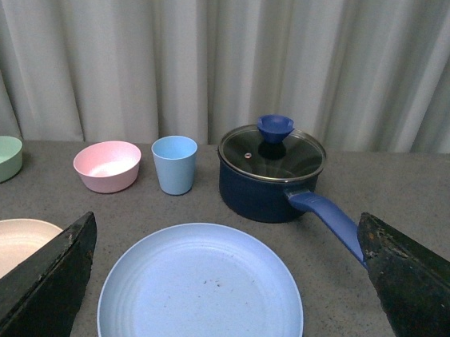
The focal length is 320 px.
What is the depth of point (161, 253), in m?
0.43
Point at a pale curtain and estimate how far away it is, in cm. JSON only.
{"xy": [179, 33], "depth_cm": 60.9}
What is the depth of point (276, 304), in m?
0.37
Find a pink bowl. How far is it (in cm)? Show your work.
Location: (107, 166)
Edge pixels: (73, 167), (138, 167)
Size in the image = 138 − 73 = 65 px
Actual size ≈ 11.4 cm
Depth = focal length × actual size ÷ size in the image = 320 × 11.4 ÷ 65 = 56.1 cm
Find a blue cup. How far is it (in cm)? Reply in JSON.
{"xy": [176, 163], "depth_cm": 51.5}
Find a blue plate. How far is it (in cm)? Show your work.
Location: (198, 284)
Edge pixels: (105, 279), (293, 279)
Size in the image = 293 − 105 = 188 px
Actual size ≈ 22.3 cm
Depth = focal length × actual size ÷ size in the image = 320 × 22.3 ÷ 188 = 38.0 cm
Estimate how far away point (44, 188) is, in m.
0.58
